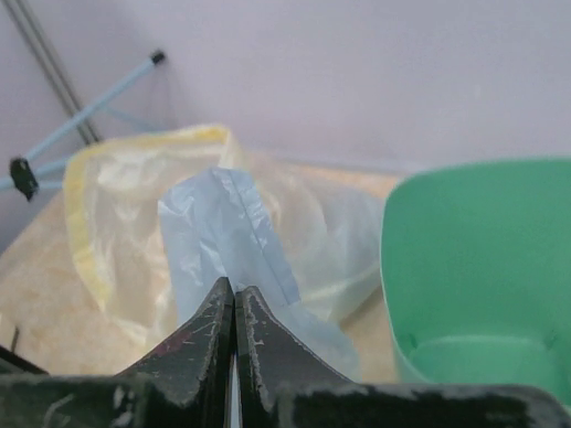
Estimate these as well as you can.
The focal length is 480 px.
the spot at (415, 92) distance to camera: 71.8 centimeters
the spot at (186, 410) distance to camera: 4.0 centimeters
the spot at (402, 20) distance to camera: 65.1 centimeters
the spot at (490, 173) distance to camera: 41.8 centimeters
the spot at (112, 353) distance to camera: 64.8 centimeters
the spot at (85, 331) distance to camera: 68.4 centimeters
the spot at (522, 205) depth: 43.6 centimeters
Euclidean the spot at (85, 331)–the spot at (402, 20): 62.7 centimeters
